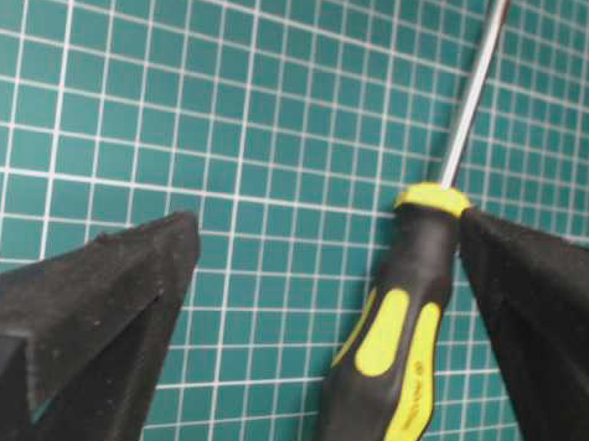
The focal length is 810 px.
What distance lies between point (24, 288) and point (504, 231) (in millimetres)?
75

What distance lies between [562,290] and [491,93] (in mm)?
161

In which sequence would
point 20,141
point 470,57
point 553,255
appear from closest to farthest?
point 553,255, point 20,141, point 470,57

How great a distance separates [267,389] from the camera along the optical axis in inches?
8.49

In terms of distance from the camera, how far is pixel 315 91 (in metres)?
0.21

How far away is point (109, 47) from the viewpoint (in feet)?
0.58

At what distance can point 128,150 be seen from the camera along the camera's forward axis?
0.18m

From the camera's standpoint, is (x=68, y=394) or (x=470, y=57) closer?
(x=68, y=394)

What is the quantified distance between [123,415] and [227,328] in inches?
3.34

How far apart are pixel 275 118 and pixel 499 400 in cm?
13.3

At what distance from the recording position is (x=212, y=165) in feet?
0.65

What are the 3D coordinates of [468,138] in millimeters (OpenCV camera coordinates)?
(52, -25, 238)

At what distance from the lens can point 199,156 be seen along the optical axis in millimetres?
195

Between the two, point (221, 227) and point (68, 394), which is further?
point (221, 227)

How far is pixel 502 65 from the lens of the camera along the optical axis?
0.26 meters

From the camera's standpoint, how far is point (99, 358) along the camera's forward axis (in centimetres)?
12.7

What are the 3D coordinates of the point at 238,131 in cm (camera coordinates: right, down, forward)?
(-1.4, -2.2, 20.1)

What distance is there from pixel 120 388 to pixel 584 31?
22.3 centimetres

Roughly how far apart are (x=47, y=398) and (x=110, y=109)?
99 millimetres

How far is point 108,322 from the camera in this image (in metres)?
0.11

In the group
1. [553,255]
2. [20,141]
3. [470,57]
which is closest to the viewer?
[553,255]

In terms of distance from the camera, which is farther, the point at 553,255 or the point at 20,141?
the point at 20,141

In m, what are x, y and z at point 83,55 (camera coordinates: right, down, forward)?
(-0.045, -0.036, 0.175)
